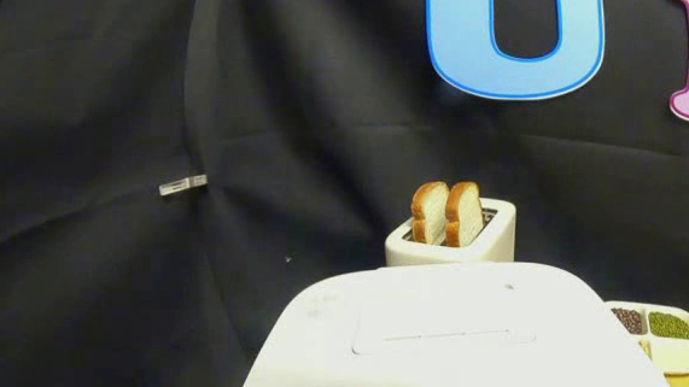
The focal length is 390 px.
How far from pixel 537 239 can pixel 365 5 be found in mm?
561

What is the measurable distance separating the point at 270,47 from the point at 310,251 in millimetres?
487

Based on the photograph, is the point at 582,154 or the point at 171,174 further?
the point at 171,174

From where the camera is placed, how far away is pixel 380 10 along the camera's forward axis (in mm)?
617

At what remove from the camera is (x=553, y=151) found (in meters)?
0.523

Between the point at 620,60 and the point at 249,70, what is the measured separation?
0.675m

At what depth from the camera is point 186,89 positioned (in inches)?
30.81

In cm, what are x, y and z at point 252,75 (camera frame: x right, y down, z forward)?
(-20.4, -28.1, 76.3)

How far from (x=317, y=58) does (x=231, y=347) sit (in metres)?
0.742

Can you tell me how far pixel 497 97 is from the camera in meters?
0.550

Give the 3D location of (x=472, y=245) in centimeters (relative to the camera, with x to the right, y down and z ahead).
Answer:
(13.8, 6.3, 39.7)

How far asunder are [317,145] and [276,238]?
24.9 cm

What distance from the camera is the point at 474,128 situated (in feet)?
1.924

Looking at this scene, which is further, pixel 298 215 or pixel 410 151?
pixel 298 215

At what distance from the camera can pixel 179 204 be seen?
788 millimetres

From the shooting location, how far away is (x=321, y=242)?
2.607 ft

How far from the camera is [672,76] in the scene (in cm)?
39.9

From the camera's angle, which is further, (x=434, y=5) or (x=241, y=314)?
(x=241, y=314)

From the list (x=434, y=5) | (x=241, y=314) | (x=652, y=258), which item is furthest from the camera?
(x=241, y=314)

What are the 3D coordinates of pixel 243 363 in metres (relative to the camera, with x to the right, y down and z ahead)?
(-0.283, 0.457, 0.869)

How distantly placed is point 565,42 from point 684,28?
0.201 m

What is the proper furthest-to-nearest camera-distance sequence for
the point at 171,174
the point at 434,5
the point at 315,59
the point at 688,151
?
1. the point at 171,174
2. the point at 315,59
3. the point at 434,5
4. the point at 688,151

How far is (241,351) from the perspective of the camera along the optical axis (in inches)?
34.33
